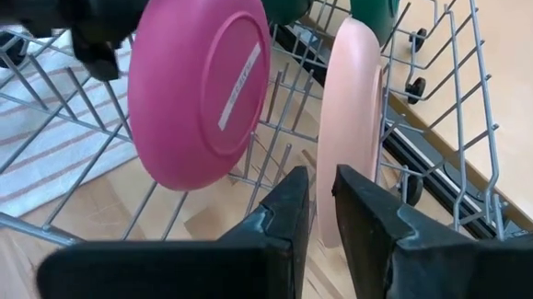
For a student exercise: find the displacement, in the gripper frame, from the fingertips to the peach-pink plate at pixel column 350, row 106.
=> Right 2.0 cm, up 1.1 cm, forward 6.3 cm
